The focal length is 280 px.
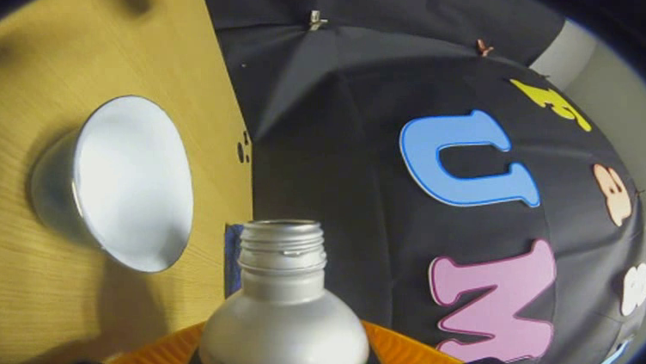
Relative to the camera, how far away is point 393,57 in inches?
23.98

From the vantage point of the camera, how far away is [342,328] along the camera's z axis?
0.079 meters

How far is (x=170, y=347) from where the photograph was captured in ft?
0.257

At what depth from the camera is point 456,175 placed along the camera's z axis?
0.537m

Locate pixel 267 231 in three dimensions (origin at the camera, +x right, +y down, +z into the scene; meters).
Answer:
(-0.017, 0.017, 0.079)

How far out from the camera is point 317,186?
0.579m

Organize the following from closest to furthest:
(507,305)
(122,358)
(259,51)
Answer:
(122,358), (507,305), (259,51)

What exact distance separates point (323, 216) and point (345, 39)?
1.549 feet

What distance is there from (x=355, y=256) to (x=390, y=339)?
0.424 m

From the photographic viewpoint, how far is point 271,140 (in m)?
0.636

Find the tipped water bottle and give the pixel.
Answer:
(283, 342)

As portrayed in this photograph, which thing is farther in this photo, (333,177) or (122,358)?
(333,177)

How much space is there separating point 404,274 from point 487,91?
1.979ft

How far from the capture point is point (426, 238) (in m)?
0.510

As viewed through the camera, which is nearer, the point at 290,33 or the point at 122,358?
the point at 122,358

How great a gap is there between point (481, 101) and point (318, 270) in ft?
2.419

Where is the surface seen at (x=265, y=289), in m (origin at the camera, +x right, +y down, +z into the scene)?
(-0.018, 0.038, 0.077)

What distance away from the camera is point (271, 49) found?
57.2 cm
